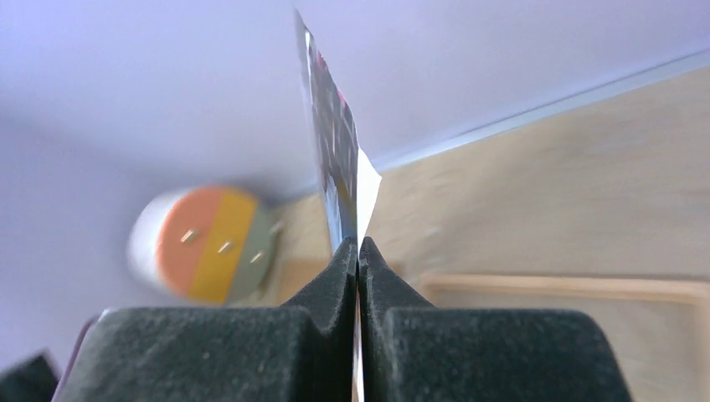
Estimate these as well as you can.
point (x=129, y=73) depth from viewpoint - 21.9 inches
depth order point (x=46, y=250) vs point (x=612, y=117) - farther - point (x=46, y=250)
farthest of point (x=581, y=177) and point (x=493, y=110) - point (x=493, y=110)
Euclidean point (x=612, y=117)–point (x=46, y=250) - 37.4 inches
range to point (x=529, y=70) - 19.3 inches
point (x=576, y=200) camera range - 18.4 inches
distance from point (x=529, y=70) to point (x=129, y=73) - 23.3 inches
